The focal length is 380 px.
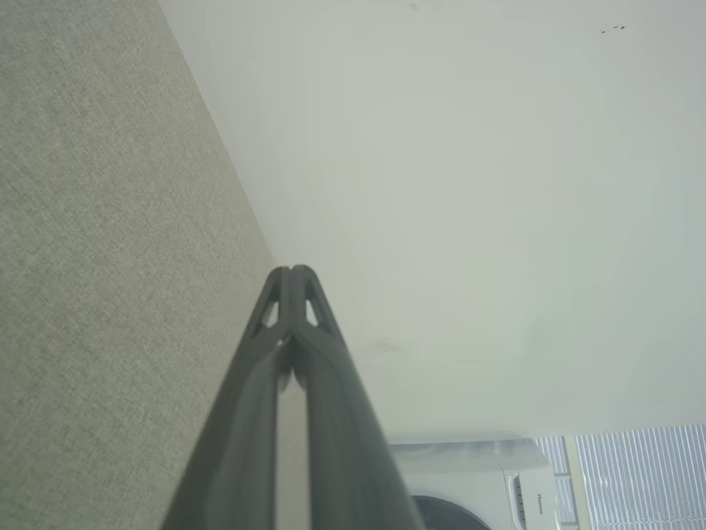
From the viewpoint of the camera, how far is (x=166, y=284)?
23.4 cm

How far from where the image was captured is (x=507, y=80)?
562mm

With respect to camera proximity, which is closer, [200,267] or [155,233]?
[155,233]

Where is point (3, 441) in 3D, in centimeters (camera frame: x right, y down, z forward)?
(-13.4, 6.9, 12.7)

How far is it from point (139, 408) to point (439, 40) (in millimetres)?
562

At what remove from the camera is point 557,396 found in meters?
1.035

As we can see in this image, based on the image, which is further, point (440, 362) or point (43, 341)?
point (440, 362)

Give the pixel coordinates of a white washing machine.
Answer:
(491, 487)

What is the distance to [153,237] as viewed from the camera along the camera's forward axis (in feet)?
0.750

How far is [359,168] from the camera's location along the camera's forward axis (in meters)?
0.638

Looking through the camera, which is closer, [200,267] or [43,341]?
[43,341]

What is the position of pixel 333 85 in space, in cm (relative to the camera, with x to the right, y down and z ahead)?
(-3.0, -27.0, 54.9)

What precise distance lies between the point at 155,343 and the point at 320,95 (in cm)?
46.3

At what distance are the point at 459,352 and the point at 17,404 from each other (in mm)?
942

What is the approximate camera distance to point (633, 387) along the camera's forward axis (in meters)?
0.985

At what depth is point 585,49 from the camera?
1.774 feet

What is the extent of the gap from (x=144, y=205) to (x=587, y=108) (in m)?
0.647

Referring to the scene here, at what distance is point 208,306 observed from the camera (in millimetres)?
283
